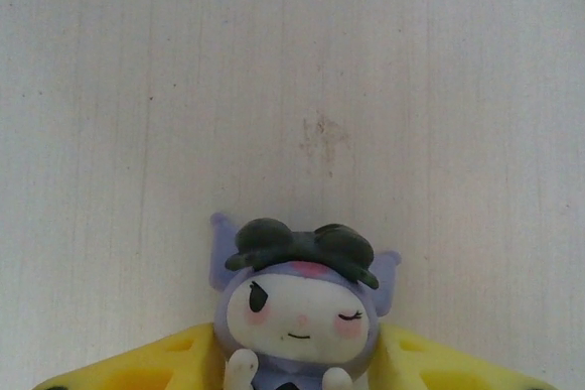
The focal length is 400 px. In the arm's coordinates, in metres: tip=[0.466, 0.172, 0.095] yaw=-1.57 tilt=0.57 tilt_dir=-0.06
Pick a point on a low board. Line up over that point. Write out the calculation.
Low board: at (294, 85)
Spot straight below the gripper: (297, 347)
Gap right in the picture ≈ -0.001 m
Gap up in the picture ≈ 0.069 m
Picture right, in the arm's axes = (cos(yaw), sin(yaw)) = (cos(-1.57), sin(-1.57)) = (0.001, -1.000)
Picture up, in the arm's axes = (-sin(yaw), cos(yaw)) = (1.000, 0.001)
Move = gap right × picture right + gap up × picture up = -0.001 × (0.001, -1.000) + 0.069 × (1.000, 0.001) = (0.069, 0.001) m
New position = tip + move = (0.466, 0.172) + (0.069, 0.001) = (0.535, 0.173) m
Length of the move = √(0.069² + 0.001²) = 0.069 m
Lined up before moving (within 0.02 m)? 0.069 ≥ 0.02, so no
